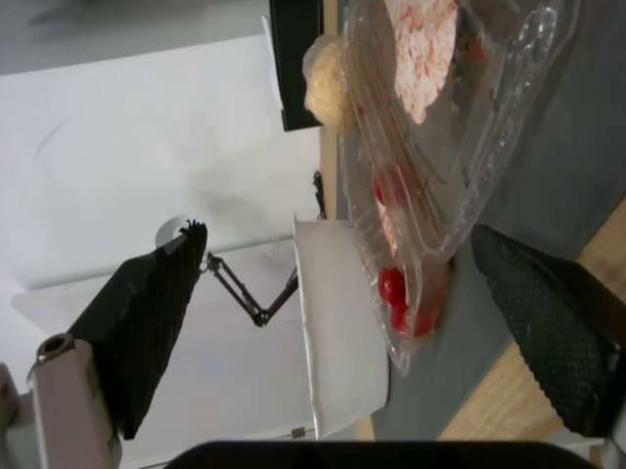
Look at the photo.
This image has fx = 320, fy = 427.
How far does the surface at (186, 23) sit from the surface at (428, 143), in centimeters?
76.1 centimeters.

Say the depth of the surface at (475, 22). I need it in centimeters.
12.9 centimeters.

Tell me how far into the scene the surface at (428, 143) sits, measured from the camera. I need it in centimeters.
17.3 centimeters.

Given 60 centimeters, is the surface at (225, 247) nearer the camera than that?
No.

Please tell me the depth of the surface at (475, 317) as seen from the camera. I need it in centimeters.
17.9 centimeters.

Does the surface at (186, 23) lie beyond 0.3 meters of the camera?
Yes.

